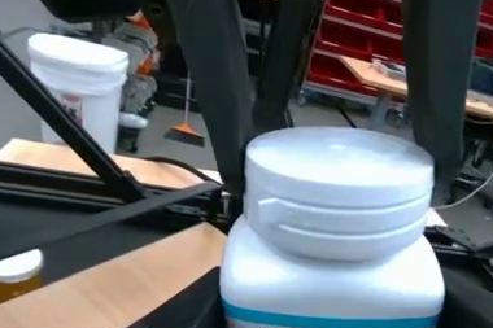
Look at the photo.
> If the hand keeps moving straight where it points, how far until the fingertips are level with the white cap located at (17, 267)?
20.0cm.
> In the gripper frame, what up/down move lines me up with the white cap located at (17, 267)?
Move 10.5cm down.
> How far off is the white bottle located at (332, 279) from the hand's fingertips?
Approximately 2.9cm.
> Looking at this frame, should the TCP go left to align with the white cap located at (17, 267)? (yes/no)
yes
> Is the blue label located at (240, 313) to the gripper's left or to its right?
Should be left.
